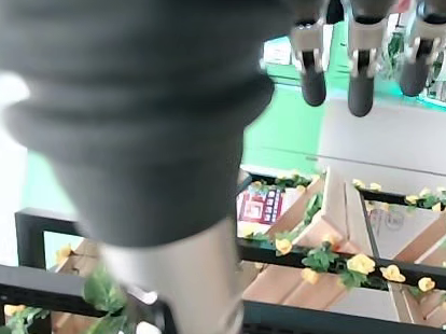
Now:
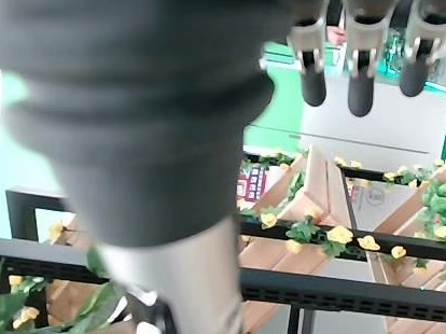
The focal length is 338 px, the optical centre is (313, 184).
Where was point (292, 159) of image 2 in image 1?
[309, 181]
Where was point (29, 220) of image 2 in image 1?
[37, 244]
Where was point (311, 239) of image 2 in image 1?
[329, 268]
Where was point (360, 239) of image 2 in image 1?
[383, 269]
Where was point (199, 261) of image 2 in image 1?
on the gripper
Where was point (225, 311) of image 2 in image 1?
on the gripper
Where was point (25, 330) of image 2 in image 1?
out of view
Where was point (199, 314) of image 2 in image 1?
on the gripper
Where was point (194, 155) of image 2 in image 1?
on the gripper
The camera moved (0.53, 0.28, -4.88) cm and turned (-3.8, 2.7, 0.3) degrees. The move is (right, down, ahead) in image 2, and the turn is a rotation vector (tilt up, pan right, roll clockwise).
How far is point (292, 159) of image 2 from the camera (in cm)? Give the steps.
Match in image 1: (309, 181)
Lens distortion: small
With the camera's turn undone = (309, 181) rotated by (3.8, -2.7, -0.3) degrees = (293, 159)
Shift in x = 293 - 292 = 1 px, too small to triangulate
Depth by eye ≈ 124.8 cm
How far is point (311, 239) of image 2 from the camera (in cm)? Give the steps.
Match in image 1: (329, 268)
Lens distortion: small
With the camera's turn undone = (329, 268) rotated by (3.8, -2.7, -0.3) degrees = (313, 244)
Shift in y = 244 - 239 = 5 px, too small to triangulate
Depth by eye ≈ 72.4 cm
